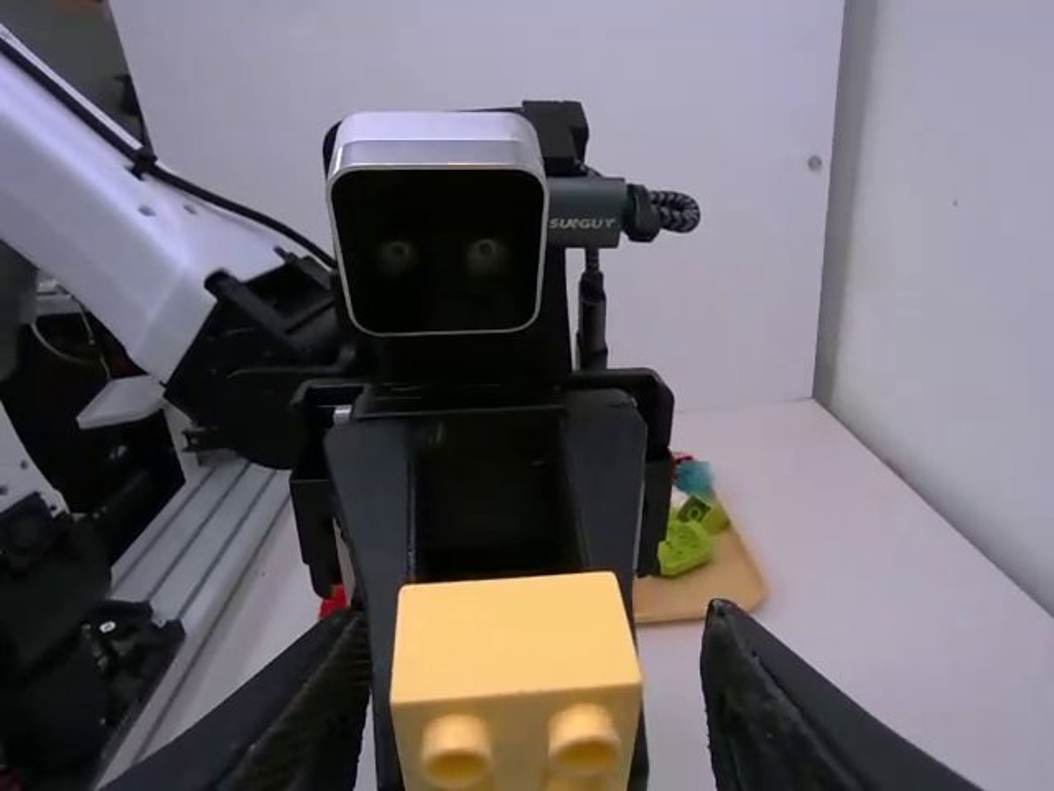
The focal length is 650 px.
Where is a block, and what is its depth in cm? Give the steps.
Location: (514, 651)
Edge pixels: (392, 681), (641, 681)
Size in the image = 641 - 392 = 249 px
Real size ≈ 3.0 cm
Distance = focal length · real size / size in the image = 650 · 3.0 / 249 = 7.8 cm
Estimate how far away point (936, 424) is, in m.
0.64
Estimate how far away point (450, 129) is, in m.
0.13
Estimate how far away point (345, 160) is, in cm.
11.8
